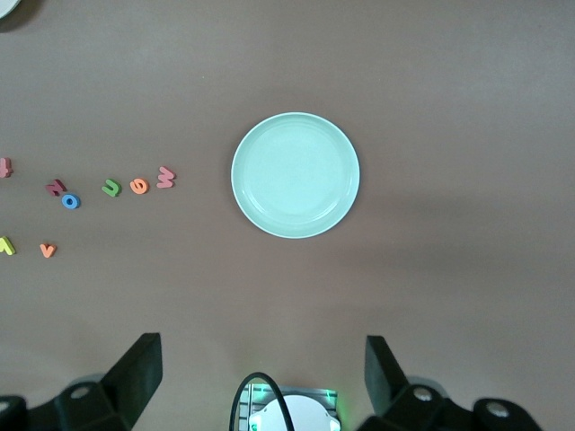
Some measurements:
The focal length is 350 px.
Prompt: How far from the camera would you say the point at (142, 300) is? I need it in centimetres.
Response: 64

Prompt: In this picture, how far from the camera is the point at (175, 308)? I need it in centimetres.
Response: 65

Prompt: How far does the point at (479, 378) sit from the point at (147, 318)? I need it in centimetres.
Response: 65

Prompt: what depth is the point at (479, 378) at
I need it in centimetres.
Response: 68

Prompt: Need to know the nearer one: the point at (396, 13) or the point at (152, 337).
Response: point at (152, 337)

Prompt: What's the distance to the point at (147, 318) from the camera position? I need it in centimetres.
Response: 65

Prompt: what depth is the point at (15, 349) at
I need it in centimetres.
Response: 68

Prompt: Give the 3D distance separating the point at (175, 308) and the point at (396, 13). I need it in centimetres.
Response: 61

